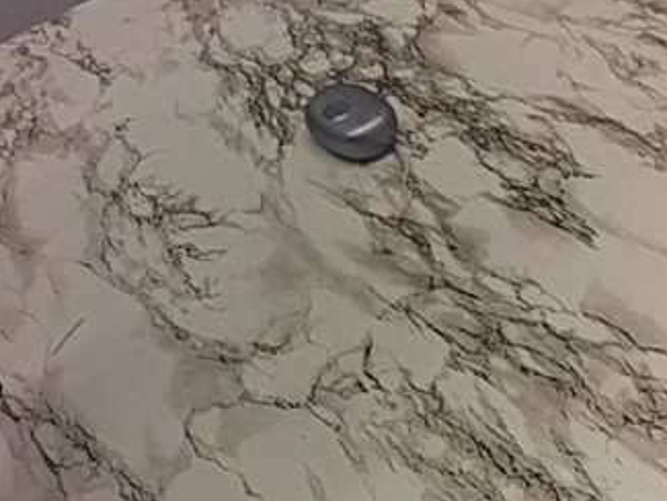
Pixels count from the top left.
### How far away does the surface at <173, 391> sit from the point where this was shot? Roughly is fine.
about 0.34m

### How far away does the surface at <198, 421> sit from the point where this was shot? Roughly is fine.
about 0.33m

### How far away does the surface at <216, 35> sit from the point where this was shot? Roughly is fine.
about 0.57m

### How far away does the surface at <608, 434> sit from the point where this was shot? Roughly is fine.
about 0.29m

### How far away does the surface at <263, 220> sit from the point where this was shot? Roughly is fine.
about 0.41m

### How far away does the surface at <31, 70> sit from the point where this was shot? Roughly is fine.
about 0.59m

